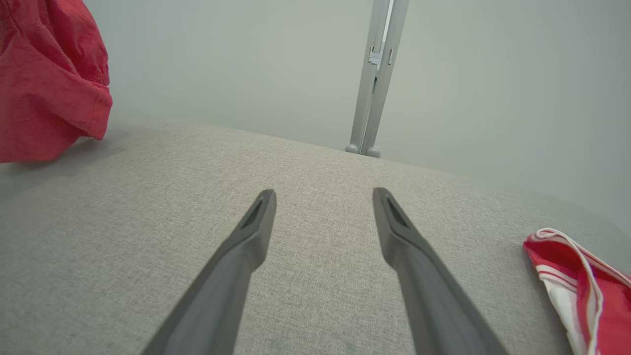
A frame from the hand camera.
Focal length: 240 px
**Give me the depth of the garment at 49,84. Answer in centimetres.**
24.7 centimetres

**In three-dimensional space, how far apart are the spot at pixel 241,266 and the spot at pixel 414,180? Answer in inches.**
13.0 inches

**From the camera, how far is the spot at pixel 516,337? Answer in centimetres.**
17.4 centimetres

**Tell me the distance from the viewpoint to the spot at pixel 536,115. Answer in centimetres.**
57.9 centimetres

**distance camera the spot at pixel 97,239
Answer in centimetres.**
21.5 centimetres

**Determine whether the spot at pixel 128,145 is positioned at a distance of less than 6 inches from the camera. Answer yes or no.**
no

